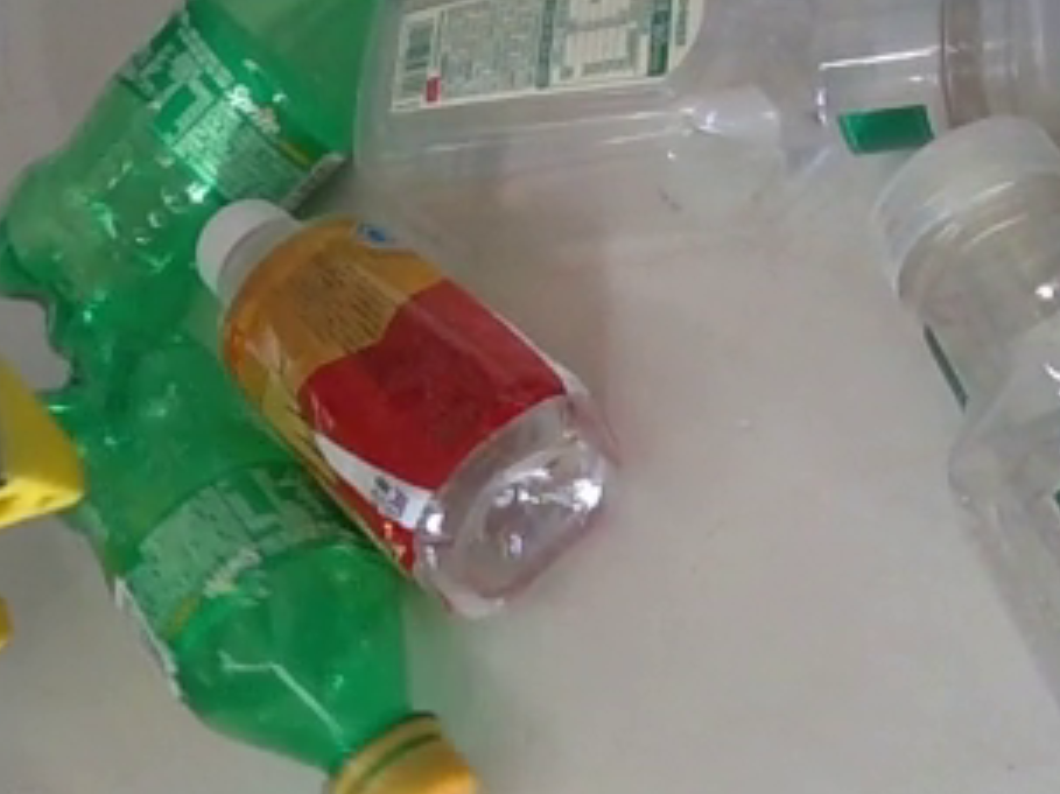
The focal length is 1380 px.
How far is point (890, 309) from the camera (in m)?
0.32
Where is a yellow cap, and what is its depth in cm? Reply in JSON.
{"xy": [404, 788], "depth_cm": 31.7}
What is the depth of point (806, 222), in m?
0.33
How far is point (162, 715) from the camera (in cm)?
39.9
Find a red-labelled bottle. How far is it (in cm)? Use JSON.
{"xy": [449, 435], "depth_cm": 29.4}
